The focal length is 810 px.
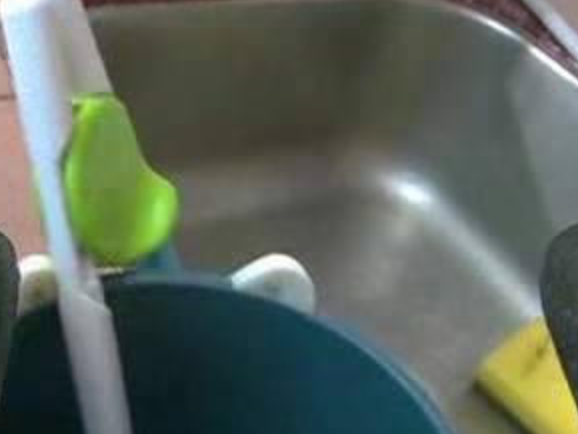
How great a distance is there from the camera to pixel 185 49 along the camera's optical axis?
44.4cm

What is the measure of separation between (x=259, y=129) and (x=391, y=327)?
150 mm

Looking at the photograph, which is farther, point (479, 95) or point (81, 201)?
point (479, 95)

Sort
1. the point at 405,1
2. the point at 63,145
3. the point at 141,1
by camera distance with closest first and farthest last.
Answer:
the point at 63,145 < the point at 141,1 < the point at 405,1

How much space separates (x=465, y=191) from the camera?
548mm

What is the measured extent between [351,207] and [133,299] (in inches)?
16.97

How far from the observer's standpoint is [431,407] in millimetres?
146

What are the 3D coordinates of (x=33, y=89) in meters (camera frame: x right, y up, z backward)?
(-0.040, 0.020, -0.123)

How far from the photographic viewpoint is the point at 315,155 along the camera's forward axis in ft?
1.82

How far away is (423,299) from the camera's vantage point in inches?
20.72

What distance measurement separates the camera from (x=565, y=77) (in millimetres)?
482

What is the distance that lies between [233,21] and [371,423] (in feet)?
1.10

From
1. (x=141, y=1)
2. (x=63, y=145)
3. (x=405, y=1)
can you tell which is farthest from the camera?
(x=405, y=1)

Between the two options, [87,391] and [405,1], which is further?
[405,1]

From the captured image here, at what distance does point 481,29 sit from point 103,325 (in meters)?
0.43

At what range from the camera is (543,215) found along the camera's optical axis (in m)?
0.51

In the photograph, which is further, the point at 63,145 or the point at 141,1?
the point at 141,1

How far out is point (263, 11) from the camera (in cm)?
45.7

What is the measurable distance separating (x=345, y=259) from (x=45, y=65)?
42.4 cm

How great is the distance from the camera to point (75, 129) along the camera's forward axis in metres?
0.13

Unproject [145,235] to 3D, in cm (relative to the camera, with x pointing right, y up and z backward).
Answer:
(-2.7, -0.3, -14.7)

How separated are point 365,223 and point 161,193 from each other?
1.361 ft

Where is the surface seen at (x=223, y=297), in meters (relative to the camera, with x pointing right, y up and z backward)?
(-0.012, -0.015, -0.147)
